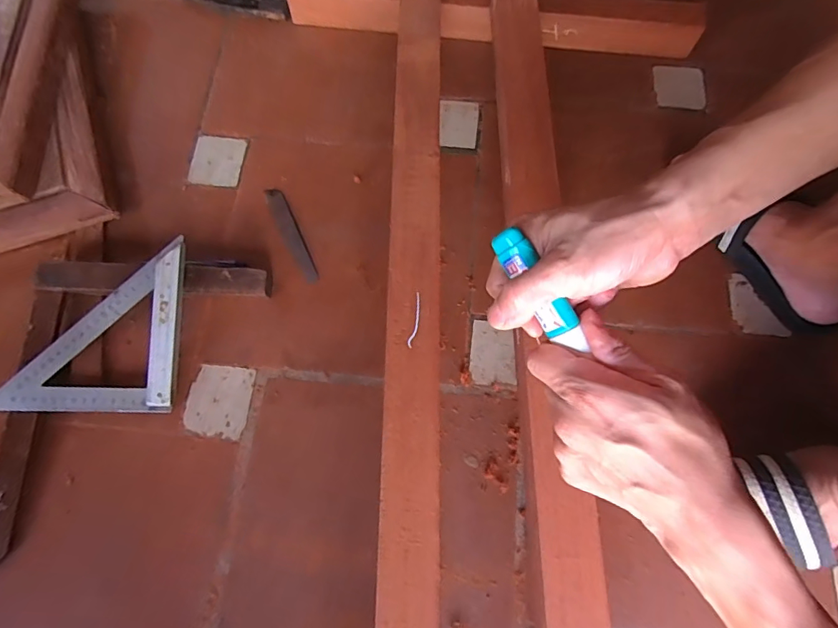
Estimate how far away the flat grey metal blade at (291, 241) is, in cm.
56.7
